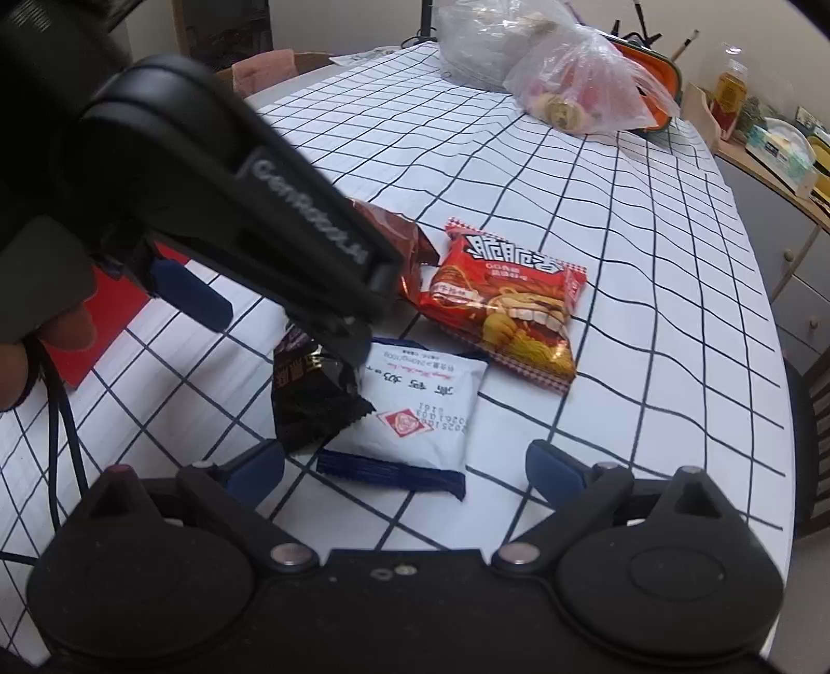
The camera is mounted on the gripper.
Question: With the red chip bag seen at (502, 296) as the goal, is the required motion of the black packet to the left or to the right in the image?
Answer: Right

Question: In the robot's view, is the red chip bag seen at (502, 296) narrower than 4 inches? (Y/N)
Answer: Y

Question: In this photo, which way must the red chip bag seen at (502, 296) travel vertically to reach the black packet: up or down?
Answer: Down

